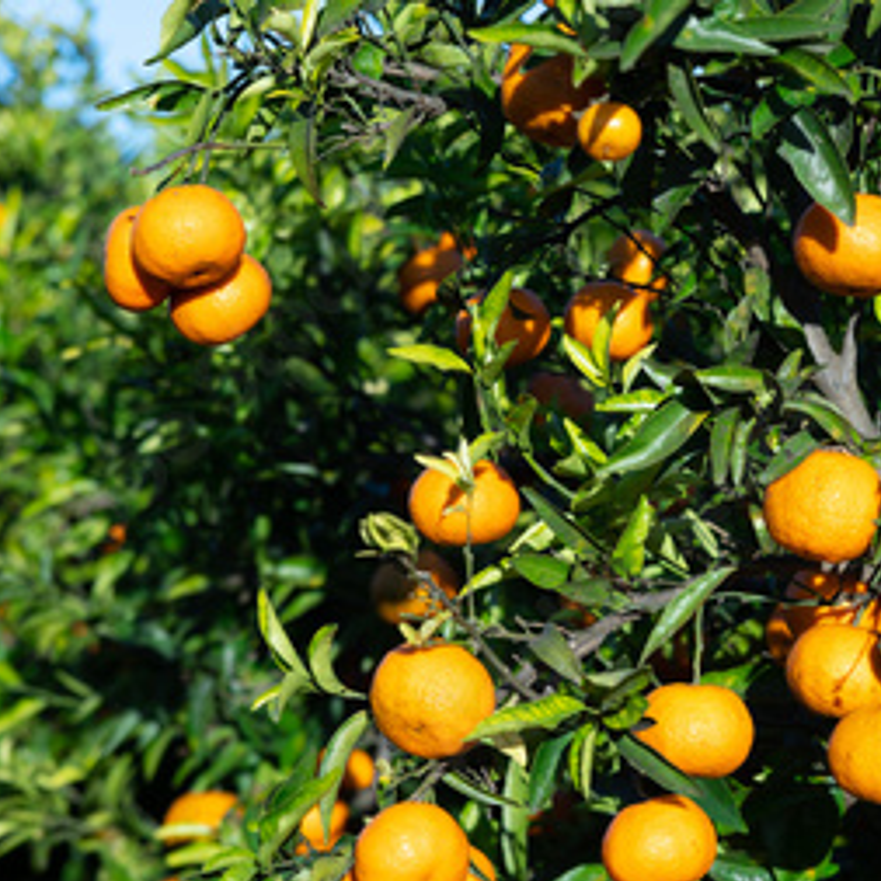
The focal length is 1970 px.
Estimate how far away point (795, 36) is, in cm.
86.9
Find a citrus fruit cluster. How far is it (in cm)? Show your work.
Position in the image: (186, 262)
Edge pixels: (120, 214), (259, 318)
Size in pixels = √((259 − 120)² + (318 − 214)²) = 174 px
Physical size ≈ 9.2 cm
Depth = focal length × physical size ÷ size in pixels = 1970 × 9.2 ÷ 174 = 104.2 cm
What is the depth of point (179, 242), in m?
1.01
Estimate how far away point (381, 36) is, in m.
1.05
